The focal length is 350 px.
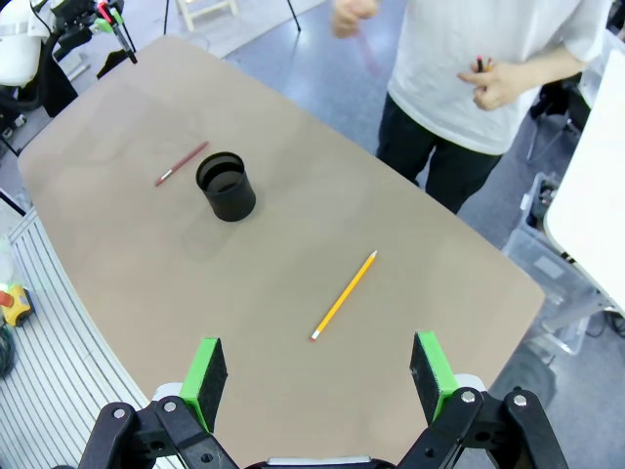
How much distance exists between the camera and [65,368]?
64.6 centimetres

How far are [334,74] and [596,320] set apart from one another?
2.091m

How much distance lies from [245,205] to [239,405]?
1.086 ft

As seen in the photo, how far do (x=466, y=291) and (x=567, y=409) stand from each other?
1355 mm

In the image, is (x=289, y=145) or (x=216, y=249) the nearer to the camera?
(x=216, y=249)

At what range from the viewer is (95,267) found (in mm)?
599

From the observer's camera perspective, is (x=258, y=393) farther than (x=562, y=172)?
No

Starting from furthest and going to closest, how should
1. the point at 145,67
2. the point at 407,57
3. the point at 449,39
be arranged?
the point at 145,67, the point at 407,57, the point at 449,39

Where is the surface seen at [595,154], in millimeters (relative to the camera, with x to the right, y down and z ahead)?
(703, -218, 664)

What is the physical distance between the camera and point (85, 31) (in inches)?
15.53

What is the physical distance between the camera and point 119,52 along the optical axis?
1858mm

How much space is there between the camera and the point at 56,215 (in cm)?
65.2

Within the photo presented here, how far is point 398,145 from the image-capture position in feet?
3.041

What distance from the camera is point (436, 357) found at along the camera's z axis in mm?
116

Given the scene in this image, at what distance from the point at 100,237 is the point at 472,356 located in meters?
0.718

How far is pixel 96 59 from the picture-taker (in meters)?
2.390

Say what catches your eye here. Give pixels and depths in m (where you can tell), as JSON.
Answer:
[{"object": "yellow pencil", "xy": [344, 296], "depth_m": 0.554}, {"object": "holder", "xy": [227, 187]}]

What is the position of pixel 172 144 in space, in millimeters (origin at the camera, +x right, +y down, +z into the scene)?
(-305, -212, 707)
